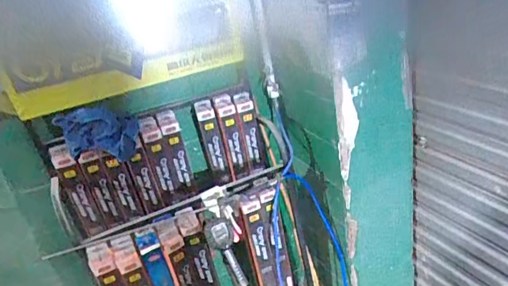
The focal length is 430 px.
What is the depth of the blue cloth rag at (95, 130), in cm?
134.7
